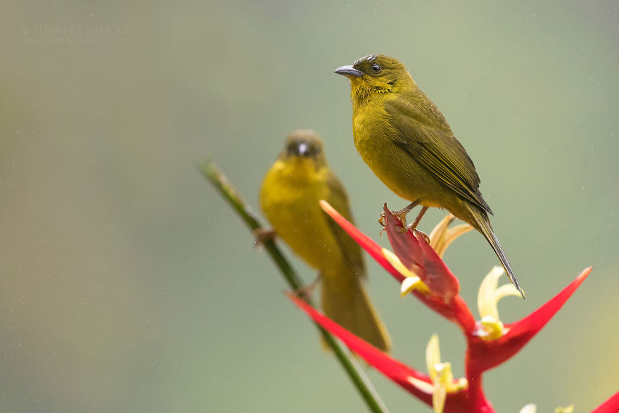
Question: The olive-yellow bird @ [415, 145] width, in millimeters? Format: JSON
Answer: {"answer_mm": 53}

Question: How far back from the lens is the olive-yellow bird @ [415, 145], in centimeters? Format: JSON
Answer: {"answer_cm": 59.4}

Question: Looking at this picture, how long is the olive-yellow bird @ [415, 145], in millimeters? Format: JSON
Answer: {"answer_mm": 175}

